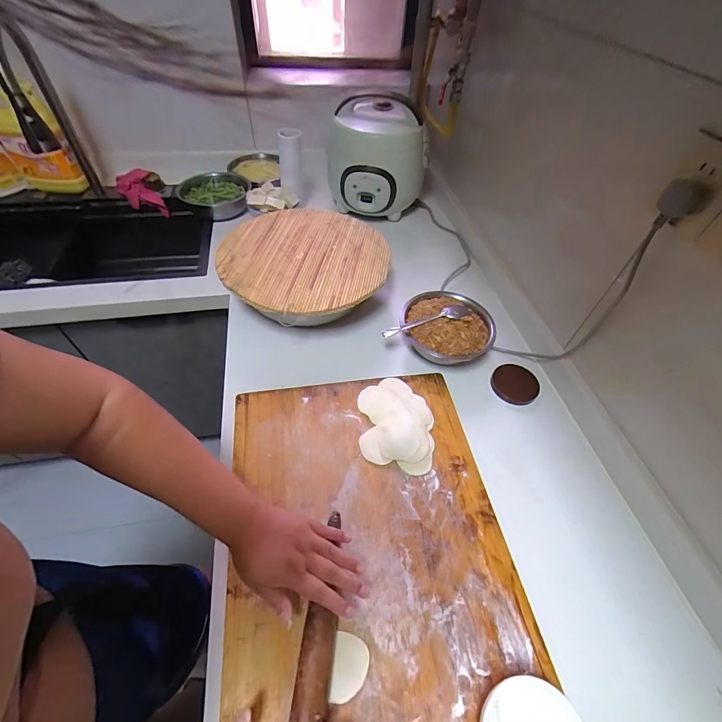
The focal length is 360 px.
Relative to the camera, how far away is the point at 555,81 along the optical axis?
94.7 centimetres

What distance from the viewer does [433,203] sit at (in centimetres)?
104.4

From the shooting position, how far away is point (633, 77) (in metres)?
0.96

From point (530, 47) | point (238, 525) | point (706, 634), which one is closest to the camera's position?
point (238, 525)

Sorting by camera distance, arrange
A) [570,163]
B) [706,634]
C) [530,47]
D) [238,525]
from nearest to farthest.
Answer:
[238,525] → [706,634] → [530,47] → [570,163]

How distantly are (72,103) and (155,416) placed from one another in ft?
3.29

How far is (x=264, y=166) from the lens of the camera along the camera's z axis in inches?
40.94

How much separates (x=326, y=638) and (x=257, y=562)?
10.9cm

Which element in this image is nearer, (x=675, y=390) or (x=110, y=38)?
(x=675, y=390)

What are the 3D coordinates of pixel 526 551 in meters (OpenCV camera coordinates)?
(0.271, 0.312, 0.581)

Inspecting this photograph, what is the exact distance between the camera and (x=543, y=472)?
1.971 feet

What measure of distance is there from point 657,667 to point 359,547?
1.378ft

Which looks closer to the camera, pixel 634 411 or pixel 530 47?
pixel 634 411

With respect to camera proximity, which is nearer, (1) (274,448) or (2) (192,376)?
(1) (274,448)

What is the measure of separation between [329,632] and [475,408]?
413 mm

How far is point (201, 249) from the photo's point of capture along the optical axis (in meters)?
1.09

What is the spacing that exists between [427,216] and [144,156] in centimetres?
85.3

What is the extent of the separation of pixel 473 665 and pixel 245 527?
289 millimetres

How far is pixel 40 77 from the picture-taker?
0.77m

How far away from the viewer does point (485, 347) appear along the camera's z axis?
0.62m

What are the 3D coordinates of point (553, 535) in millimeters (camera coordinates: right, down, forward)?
(313, 283, 576)

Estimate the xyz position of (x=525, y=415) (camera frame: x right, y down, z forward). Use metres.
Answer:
(0.289, 0.096, 0.622)

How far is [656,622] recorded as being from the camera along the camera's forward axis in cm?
48.5
